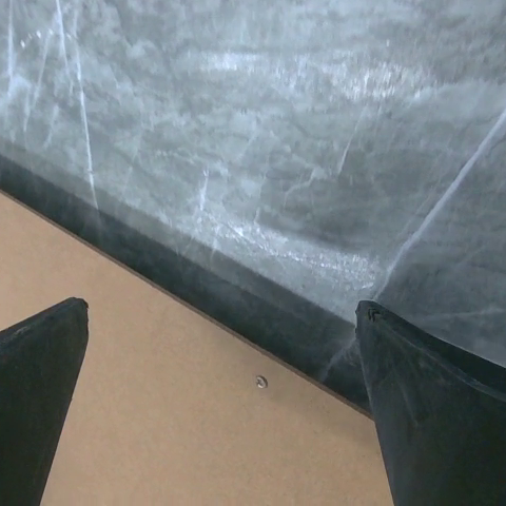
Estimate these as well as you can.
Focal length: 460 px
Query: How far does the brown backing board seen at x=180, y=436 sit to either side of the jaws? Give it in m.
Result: 0.020 m to the left
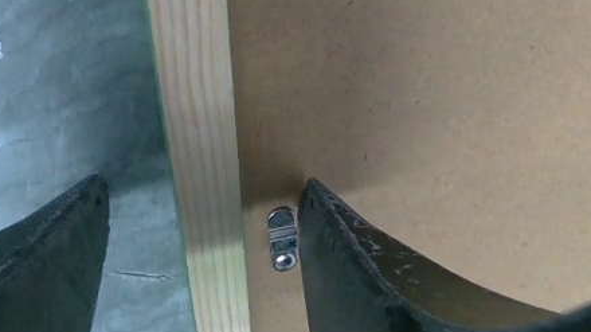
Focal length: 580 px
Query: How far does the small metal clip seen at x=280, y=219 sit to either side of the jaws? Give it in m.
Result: 0.021 m to the right
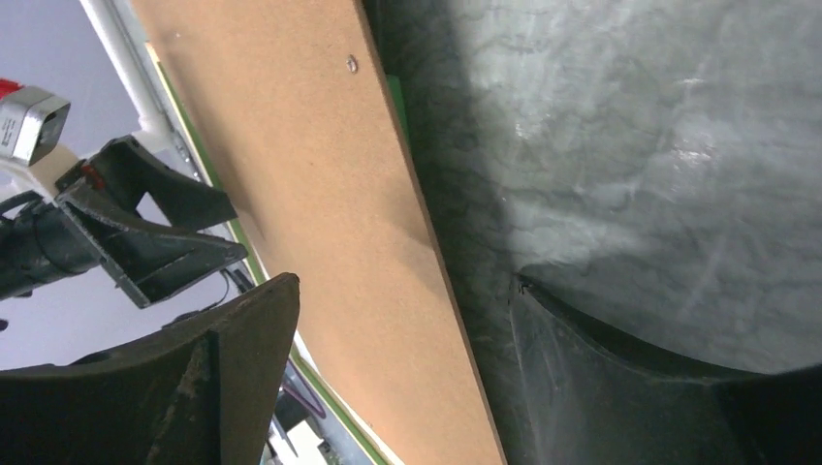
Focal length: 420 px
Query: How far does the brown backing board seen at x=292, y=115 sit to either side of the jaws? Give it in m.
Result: 0.053 m to the left
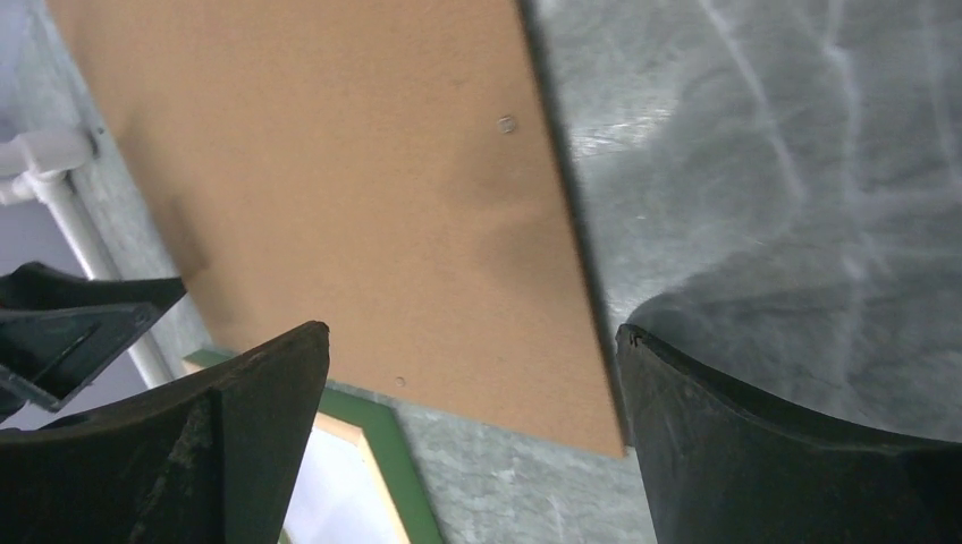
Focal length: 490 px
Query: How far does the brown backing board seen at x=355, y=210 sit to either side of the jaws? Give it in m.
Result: 0.053 m to the left
